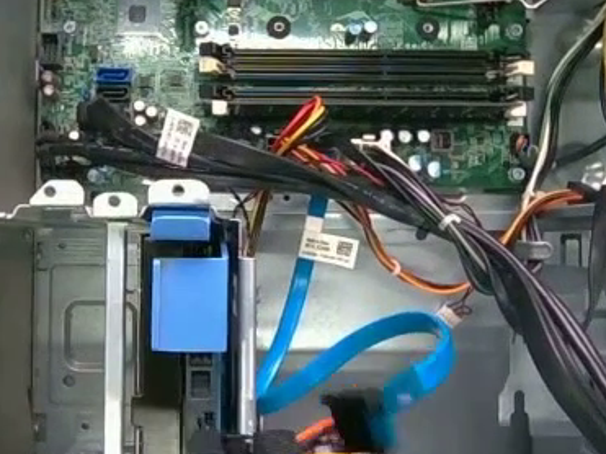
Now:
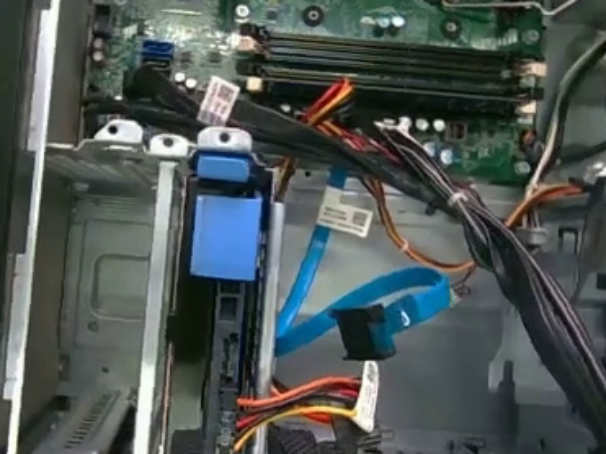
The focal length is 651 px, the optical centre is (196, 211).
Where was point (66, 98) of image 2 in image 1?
[12, 141]
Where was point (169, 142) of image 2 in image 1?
[115, 201]
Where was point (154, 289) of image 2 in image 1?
[112, 369]
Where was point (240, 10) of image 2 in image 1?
[200, 27]
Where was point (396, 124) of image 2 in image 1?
[376, 140]
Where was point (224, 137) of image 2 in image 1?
[178, 191]
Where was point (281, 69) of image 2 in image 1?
[249, 88]
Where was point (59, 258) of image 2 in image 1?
[24, 313]
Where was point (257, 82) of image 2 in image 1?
[222, 106]
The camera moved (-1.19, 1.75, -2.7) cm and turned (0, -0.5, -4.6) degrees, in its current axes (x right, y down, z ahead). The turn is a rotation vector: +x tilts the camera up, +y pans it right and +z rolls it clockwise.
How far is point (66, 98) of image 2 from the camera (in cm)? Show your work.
In image 1: (12, 141)
Lens distortion: small
Corrected for the turn = (12, 141) rotated by (0, 0.5, 4.6) degrees = (24, 127)
Parallax in x = 24 − 66 = -42 px
Pixels from centre = 24 − 196 = -172 px
Depth = (focal length × move right − pixels from centre × move ahead) ÷ parallax = (651 × (-1.19) − (-172) × (-2.7)) ÷ (-42) = (-774.69 − 464.4) ÷ (-42) = -1239.09 ÷ (-42) = 29.5 cm
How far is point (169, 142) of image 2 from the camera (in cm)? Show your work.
In image 1: (115, 201)
Lens distortion: small
Corrected for the turn = (115, 201) rotated by (0, 0.5, 4.6) degrees = (122, 195)
Parallax in y = 195 − 142 = 53 px
Pixels from centre = 195 − 211 = -16 px
Depth = (focal length × move down − pixels from centre × move ahead) ÷ parallax = (651 × 1.75 − (-16) × (-2.7)) ÷ 53 = (1139.25 − 43.2) ÷ 53 = 1096.05 ÷ 53 = 20.7 cm
